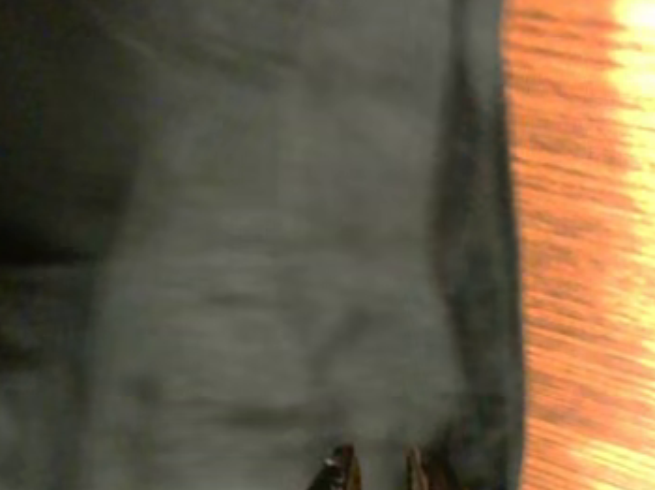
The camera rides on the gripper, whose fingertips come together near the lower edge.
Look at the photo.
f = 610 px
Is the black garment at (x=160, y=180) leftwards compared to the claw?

yes

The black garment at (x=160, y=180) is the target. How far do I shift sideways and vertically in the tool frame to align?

left: 6.0 cm and up: 2.4 cm

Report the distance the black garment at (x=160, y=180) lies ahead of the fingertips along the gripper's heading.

7.5 cm

